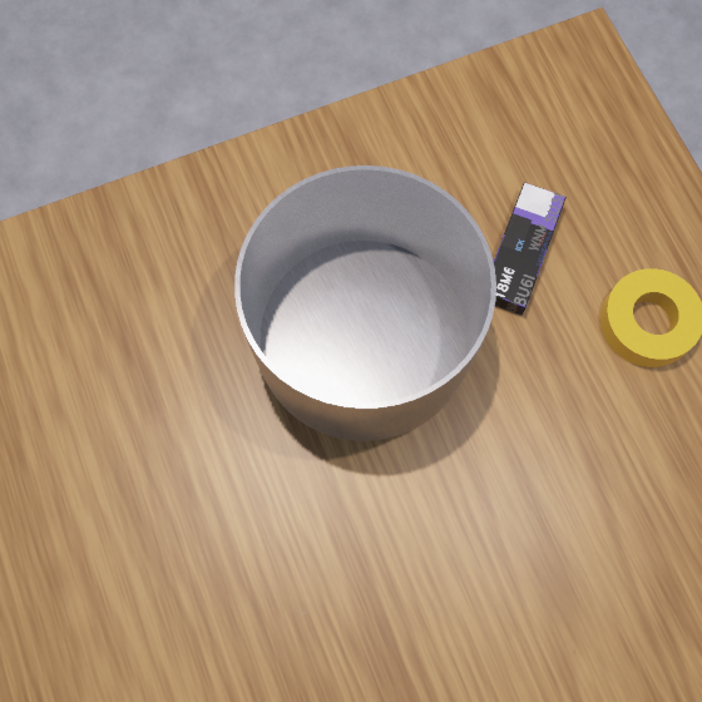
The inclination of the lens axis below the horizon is 72 deg.
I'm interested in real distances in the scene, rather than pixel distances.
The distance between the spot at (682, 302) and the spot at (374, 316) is 22 cm.
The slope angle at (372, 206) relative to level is 89 deg.
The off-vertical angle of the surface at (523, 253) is 90 deg.
